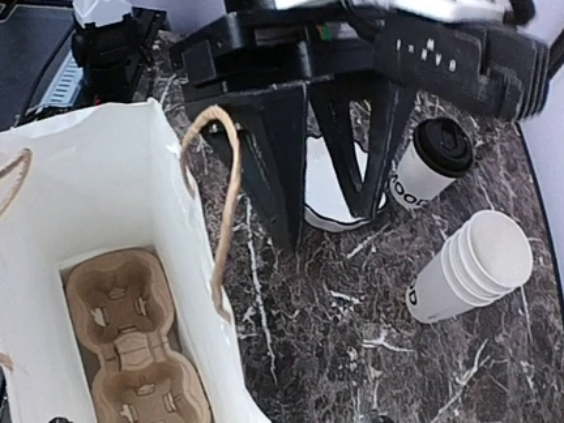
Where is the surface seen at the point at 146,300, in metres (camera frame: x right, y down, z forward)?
(-0.140, 0.094, 0.447)

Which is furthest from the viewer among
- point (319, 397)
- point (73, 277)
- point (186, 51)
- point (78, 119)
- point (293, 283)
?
point (293, 283)

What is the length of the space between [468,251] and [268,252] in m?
0.235

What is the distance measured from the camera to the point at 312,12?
155mm

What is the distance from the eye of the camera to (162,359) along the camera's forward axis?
42.8cm

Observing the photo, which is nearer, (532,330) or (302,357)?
(302,357)

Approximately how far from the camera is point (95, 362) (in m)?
0.406

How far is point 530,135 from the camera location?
803mm

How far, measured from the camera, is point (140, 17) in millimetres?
706

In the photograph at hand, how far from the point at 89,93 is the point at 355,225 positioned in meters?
0.408

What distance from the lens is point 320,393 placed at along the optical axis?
1.534 feet

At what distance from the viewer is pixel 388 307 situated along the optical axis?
0.542 meters

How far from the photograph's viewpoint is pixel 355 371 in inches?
19.33

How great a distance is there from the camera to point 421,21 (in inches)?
4.63

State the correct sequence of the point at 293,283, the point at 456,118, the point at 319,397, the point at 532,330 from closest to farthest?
the point at 319,397, the point at 293,283, the point at 532,330, the point at 456,118

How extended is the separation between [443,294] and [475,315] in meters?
0.146

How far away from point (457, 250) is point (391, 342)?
0.153 metres

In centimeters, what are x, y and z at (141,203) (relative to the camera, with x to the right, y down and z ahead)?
(-12.3, -0.8, 37.9)

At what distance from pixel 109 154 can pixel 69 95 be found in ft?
1.201

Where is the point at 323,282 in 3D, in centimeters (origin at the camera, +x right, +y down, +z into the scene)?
(5.0, 8.6, 53.8)

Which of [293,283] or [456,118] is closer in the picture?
[293,283]

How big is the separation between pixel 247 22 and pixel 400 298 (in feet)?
1.547
